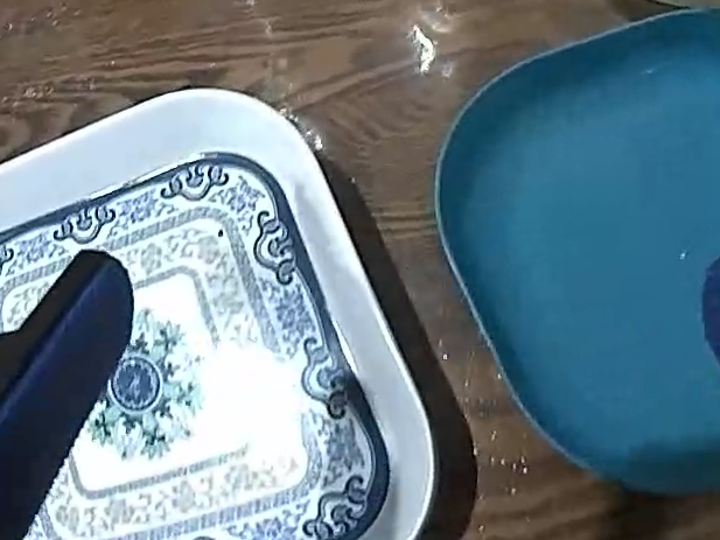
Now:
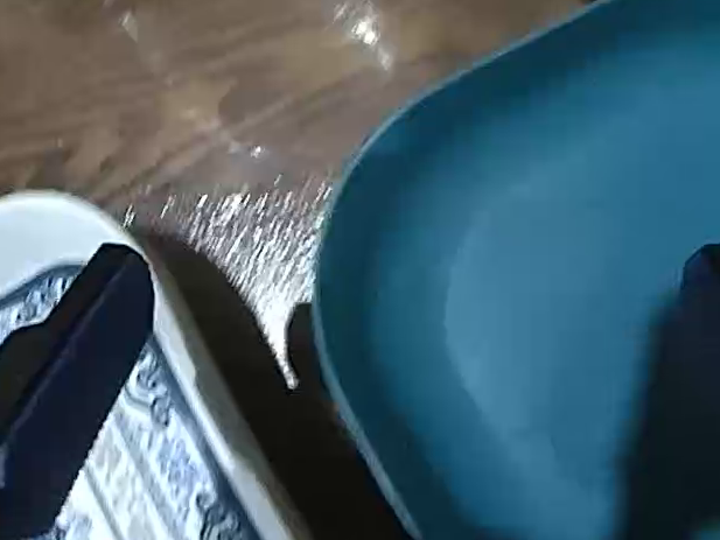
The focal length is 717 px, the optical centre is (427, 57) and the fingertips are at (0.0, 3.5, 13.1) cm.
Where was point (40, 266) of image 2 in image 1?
[195, 154]
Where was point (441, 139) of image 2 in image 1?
[527, 100]
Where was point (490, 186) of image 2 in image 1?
[559, 136]
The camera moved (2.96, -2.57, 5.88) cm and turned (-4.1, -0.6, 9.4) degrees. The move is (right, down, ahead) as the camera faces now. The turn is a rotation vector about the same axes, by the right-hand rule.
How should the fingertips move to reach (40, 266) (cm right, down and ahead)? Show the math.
In image 1: (195, 154)
Lens distortion: too large to triangulate
Depth ~ 14.7 cm
Right of the camera ~ -9.2 cm
Down from the camera ~ 5.0 cm
Offset = (right, down, depth) - fingertips = (-9.2, 5.0, 14.7) - (0.0, 3.5, 13.1) = (-9.2, 1.5, 1.6) cm
Between the fingers? no
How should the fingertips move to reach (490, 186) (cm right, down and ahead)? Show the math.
In image 1: (559, 136)
Lens distortion: small
Without the rotation = (559, 136) rotated by (4.1, 0.6, -9.4) degrees = (573, 62)
Disparity in y = 62 - 186 = -124 px
Pixels from centre = 62 - 57 = 5 px
Depth = (focal length * move down - pixels from centre * move ahead) / disparity = (717 * (-2.57) - 5 * 5.88) / (-124) = (-1842.69 - 29.4) / (-124) = -1872.09 / (-124) = 15.1 cm
Right of the camera = (x - centre x) * depth / focal length = (490 - 427) * 15.1 / 717 = 1.3 cm
Down from the camera = (y - centre y) * depth / focal length = (186 - 57) * 15.1 / 717 = 2.7 cm
Offset = (right, down, depth) - fingertips = (1.3, 2.7, 15.1) - (0.0, 3.5, 13.1) = (1.3, -0.8, 2.0) cm
Between the fingers? no
